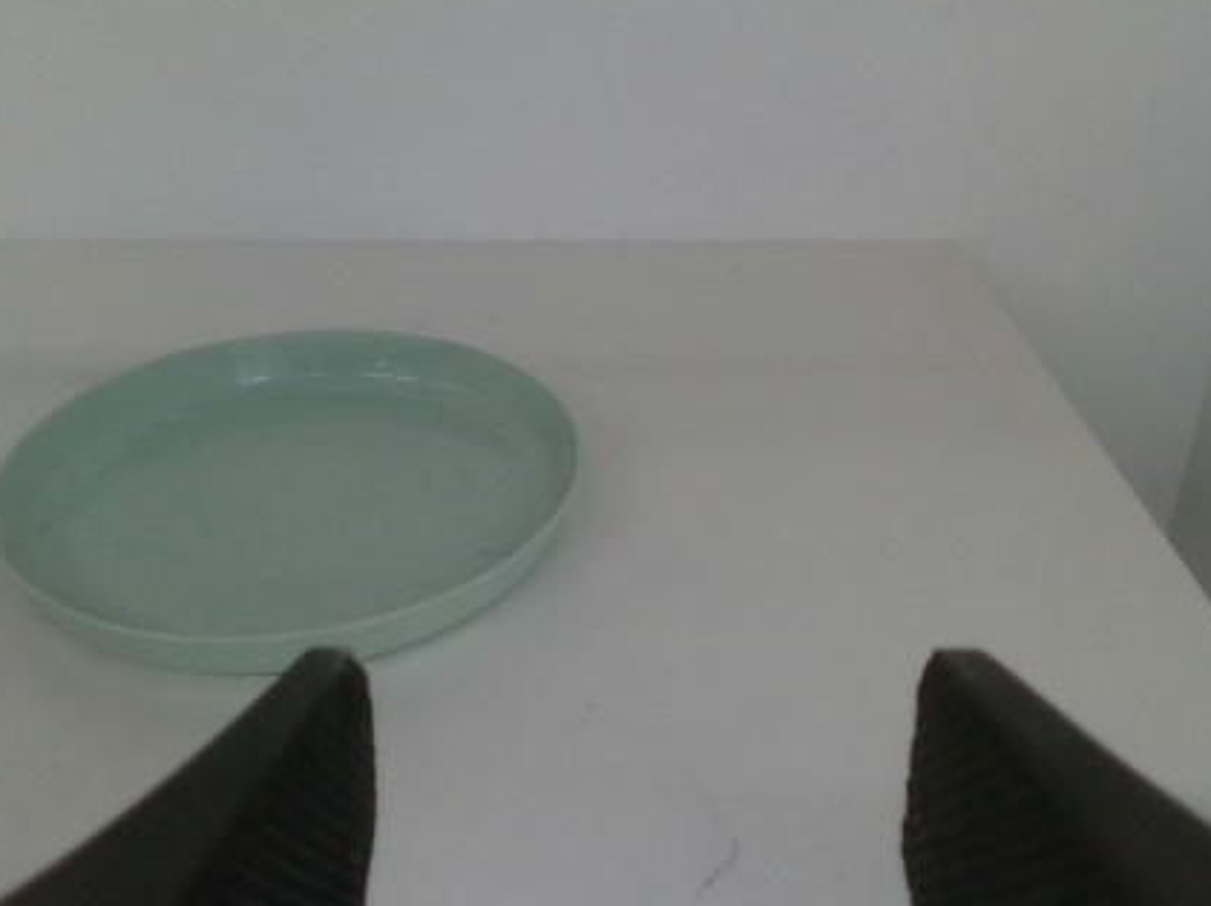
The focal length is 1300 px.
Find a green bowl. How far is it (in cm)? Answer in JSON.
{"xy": [289, 493], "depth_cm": 44.7}
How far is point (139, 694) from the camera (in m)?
0.36
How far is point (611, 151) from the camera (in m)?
0.63
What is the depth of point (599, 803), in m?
0.33
